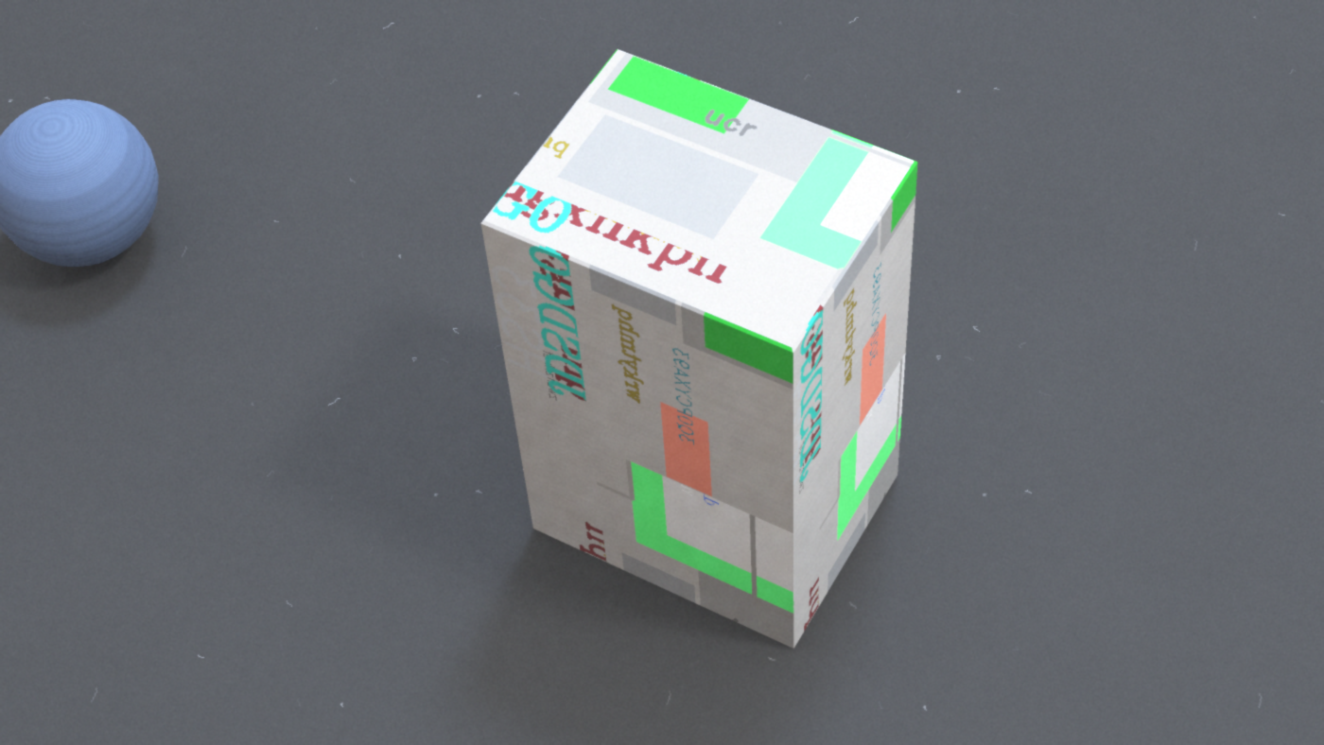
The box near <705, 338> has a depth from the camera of 581 mm.
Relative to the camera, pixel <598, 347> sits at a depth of 612 mm.
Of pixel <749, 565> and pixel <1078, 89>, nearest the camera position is pixel <749, 565>.
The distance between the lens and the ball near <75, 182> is 746 mm.
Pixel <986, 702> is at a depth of 671 mm.
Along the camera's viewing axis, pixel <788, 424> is 591 mm out.
